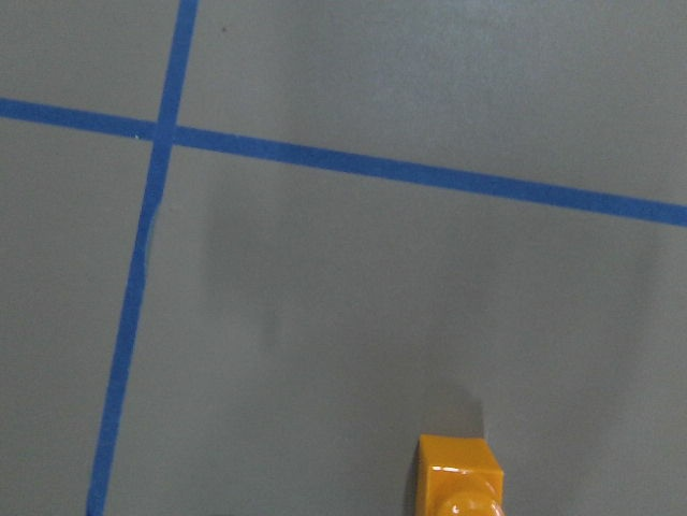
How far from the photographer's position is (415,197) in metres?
0.242

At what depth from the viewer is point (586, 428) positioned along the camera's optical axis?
0.237 metres

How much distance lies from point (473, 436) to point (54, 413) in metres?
0.211

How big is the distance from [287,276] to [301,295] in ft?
0.037

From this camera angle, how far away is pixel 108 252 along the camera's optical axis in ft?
0.825

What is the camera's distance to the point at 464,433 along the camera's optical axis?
240 mm

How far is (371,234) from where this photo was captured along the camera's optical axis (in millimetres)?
243

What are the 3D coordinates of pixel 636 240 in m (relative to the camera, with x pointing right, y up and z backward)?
(0.138, 0.008, -0.236)

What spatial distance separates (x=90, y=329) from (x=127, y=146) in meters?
0.094

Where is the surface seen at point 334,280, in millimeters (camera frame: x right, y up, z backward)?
(-5, -12, -244)

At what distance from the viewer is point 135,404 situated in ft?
0.821

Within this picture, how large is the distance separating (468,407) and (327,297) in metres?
0.087

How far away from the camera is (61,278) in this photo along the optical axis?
0.829 ft

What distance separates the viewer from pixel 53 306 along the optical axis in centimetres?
25.3

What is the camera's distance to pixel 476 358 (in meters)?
0.240

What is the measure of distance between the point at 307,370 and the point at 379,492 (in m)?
0.069

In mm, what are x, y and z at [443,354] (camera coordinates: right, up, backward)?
(48, -47, -241)

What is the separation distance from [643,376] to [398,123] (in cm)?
16.8
